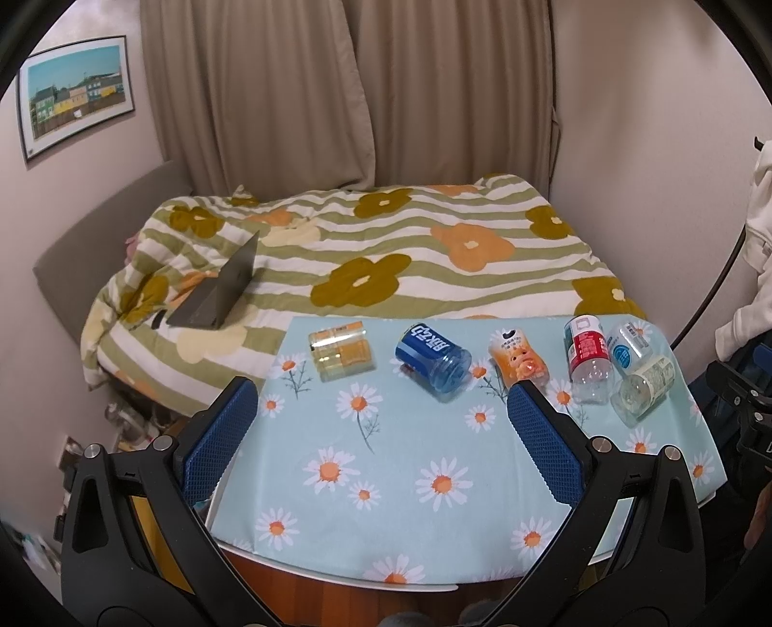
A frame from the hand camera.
1. Drawing a vertical divider line midway between the laptop and the blue-white cup at [629, 346], which side of it is the blue-white cup at [629, 346] on, right or left?
(a) right
(b) left
(a) right
2. From which side should air be blown at the laptop to move it away from the photo's middle, right or left?
(a) right
(b) left
(a) right
3. If you flipped this picture across its horizontal axis, on which side of the blue cup at [433, 357] would the red-label cup at [588, 357] be: left or right?
(a) left
(b) right
(b) right
4. Should a centred tool travel towards or away from the right side of the frame to grab the blue-white cup at [629, 346]?
(a) away from
(b) towards
(b) towards
5. If a flashlight at the red-label cup at [588, 357] were aimed straight at the blue cup at [433, 357], which way across the photo would its beam point, left or right?
(a) right
(b) left
(b) left
